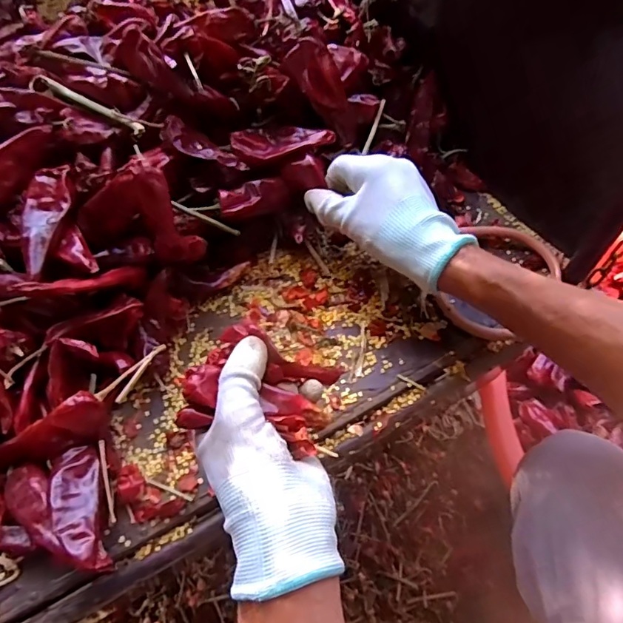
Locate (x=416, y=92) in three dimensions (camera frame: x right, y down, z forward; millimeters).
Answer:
(106, -220, 486)

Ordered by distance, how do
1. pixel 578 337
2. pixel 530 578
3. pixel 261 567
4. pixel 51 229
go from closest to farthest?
pixel 261 567, pixel 578 337, pixel 51 229, pixel 530 578

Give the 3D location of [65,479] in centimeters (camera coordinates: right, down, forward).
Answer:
(-15.7, 10.7, 31.0)

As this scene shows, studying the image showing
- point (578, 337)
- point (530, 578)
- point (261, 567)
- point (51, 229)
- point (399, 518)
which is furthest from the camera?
point (399, 518)

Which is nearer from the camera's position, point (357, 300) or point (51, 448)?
point (51, 448)

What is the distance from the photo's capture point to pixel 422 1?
45.9 centimetres

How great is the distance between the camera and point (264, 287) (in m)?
0.44

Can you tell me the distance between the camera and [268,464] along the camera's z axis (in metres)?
0.26

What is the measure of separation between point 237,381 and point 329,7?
417 mm

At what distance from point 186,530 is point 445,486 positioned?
20.35 inches

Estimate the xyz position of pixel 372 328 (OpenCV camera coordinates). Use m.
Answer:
(0.051, 0.014, 0.410)

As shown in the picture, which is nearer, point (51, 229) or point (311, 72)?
point (51, 229)

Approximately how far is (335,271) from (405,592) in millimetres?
470

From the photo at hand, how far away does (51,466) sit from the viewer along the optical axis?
1.079ft

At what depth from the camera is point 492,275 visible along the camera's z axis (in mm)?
329

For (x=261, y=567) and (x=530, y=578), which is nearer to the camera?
(x=261, y=567)

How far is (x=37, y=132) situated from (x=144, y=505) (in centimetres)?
29.3

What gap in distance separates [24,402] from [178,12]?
1.301 feet

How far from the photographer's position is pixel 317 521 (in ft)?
0.85

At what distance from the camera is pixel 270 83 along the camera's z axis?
0.40 metres

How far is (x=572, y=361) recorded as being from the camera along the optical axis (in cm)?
32.8

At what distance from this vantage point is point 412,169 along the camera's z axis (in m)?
0.37

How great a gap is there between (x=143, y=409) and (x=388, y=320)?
0.694 ft
